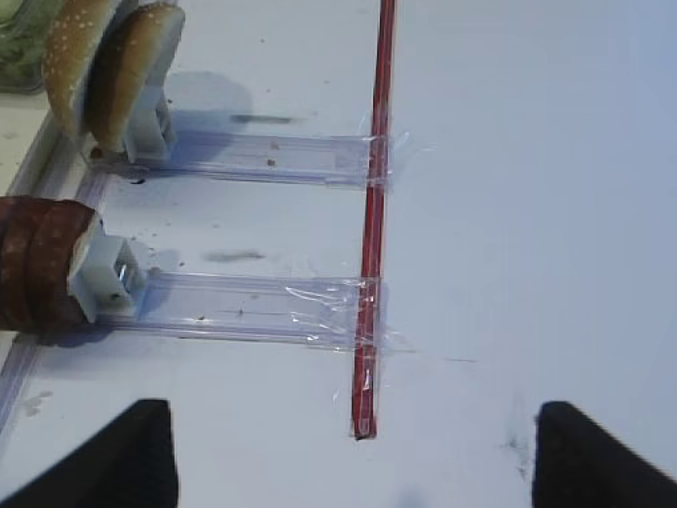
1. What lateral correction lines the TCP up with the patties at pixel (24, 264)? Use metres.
Left by 0.140 m.
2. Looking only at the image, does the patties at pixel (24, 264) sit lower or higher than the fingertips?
Higher.
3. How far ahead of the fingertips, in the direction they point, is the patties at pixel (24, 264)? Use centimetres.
16.3 cm.
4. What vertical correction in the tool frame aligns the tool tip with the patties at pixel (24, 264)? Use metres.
Down by 0.026 m.
